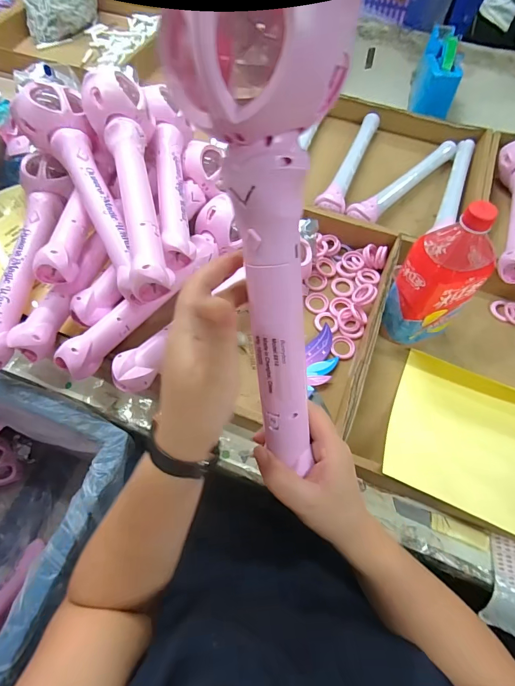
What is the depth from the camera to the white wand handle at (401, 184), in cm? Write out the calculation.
Edge pixels: (350, 217), (456, 145)
Physical size across the view ≈ 23.8 cm
Apparent size = √((456 − 350)² + (217 − 145)²) = 128 px
Focal length ≈ 370 px
Depth = focal length × physical size ÷ apparent size = 370 × 23.8 ÷ 128 = 68.8 cm
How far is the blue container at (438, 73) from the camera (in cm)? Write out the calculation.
Edge pixels: (453, 27), (419, 115)
Physical size across the view ≈ 20.5 cm
Apparent size = √((453 − 419)² + (115 − 27)²) = 94 px
Depth = focal length × physical size ÷ apparent size = 370 × 20.5 ÷ 94 = 80.7 cm
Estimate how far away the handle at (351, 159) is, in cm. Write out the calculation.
Edge pixels: (368, 113), (330, 210)
Physical size across the view ≈ 20.1 cm
Apparent size = √((368 − 330)² + (210 − 113)²) = 104 px
Depth = focal length × physical size ÷ apparent size = 370 × 20.1 ÷ 104 = 71.5 cm
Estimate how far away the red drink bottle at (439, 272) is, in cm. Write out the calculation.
Edge pixels: (497, 210), (385, 333)
Physical size across the view ≈ 21.4 cm
Apparent size = √((497 − 385)² + (333 − 210)²) = 166 px
Depth = focal length × physical size ÷ apparent size = 370 × 21.4 ÷ 166 = 47.7 cm
